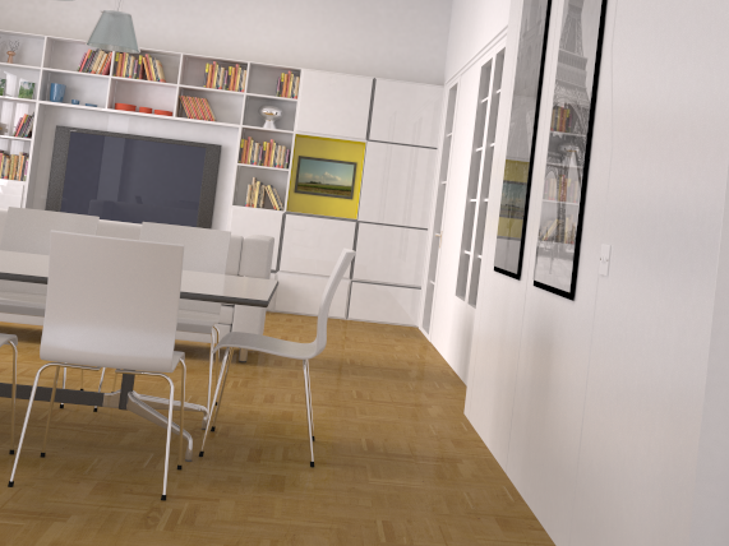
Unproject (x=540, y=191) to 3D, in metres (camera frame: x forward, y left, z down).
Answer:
(5.12, -0.80, -0.37)

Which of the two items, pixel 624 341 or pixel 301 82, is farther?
pixel 301 82

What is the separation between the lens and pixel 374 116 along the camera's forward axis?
37.5 feet

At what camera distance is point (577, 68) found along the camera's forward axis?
451 cm

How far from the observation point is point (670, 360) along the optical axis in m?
3.07

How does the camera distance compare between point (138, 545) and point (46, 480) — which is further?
point (46, 480)

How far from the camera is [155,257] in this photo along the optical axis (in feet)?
13.6

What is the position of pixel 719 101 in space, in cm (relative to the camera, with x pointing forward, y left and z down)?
(286, -92, -44)

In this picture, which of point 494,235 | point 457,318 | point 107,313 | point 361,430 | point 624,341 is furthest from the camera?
point 457,318

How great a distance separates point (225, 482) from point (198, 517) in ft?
1.68

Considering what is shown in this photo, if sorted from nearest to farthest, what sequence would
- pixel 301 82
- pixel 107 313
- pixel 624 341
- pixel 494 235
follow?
pixel 624 341 → pixel 107 313 → pixel 494 235 → pixel 301 82

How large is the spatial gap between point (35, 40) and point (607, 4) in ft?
28.3

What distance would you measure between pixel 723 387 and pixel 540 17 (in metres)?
3.10

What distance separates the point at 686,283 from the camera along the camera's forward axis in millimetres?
2994

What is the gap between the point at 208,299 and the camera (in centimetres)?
458

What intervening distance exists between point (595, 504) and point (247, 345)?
1868 millimetres

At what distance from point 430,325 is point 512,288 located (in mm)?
4869

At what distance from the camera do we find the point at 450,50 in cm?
1152

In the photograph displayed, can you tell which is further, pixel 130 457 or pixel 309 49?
pixel 309 49

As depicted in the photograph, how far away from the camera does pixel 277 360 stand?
8.13 m

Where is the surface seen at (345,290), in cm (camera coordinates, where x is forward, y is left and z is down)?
(1154, 19, 17)

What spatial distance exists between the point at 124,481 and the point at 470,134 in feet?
17.6

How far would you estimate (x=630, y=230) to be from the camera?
3.58 m
